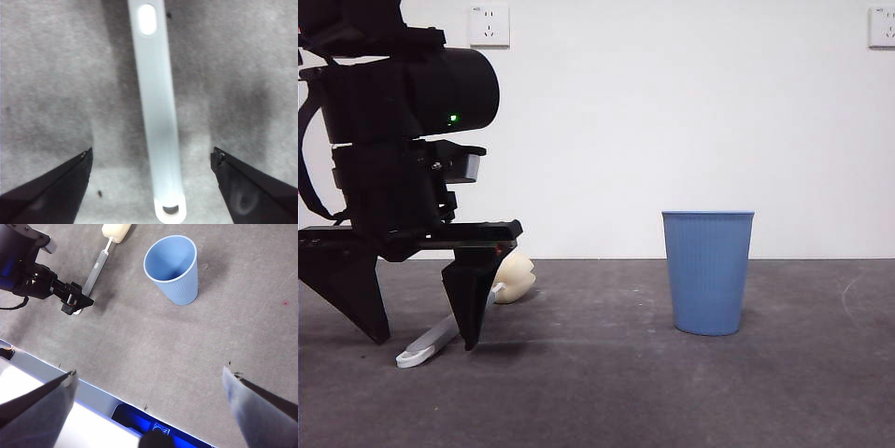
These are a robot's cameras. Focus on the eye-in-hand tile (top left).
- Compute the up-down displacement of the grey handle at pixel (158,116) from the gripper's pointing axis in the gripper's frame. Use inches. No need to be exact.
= 1 up
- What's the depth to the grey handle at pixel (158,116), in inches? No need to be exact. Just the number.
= 5
